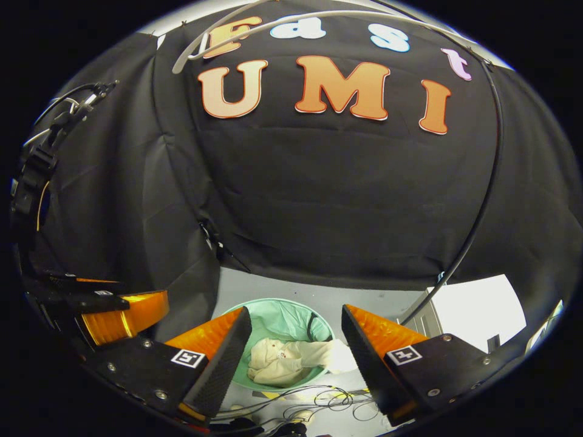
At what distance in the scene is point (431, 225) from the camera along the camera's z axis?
3.058ft

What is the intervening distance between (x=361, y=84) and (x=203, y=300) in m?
1.56

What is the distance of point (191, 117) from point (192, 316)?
124.1cm

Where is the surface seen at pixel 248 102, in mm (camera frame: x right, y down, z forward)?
(-178, -546, 656)

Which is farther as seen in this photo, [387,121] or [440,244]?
[440,244]

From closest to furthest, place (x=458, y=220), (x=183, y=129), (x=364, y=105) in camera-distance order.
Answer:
1. (x=364, y=105)
2. (x=183, y=129)
3. (x=458, y=220)

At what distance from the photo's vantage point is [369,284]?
47.55 inches

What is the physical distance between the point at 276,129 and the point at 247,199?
38.2 cm

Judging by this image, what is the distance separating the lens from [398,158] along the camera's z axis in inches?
29.05

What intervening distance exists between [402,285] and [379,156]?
1.12 meters

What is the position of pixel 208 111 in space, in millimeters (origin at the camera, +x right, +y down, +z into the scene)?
(-364, -535, 675)

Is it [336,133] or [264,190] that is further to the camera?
[264,190]

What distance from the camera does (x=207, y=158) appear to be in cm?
80.2

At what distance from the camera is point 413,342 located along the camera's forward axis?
70 millimetres

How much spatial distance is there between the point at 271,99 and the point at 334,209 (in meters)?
0.62

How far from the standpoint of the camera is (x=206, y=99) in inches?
25.40

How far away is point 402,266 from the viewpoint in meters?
1.15

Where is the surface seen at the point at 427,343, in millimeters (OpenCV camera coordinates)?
(69, 70, 59)

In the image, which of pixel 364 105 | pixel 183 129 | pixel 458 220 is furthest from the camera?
pixel 458 220

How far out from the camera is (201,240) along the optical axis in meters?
1.08

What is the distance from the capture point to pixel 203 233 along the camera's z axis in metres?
1.06

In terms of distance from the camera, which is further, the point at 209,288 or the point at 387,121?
the point at 209,288

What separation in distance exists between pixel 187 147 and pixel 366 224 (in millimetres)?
999
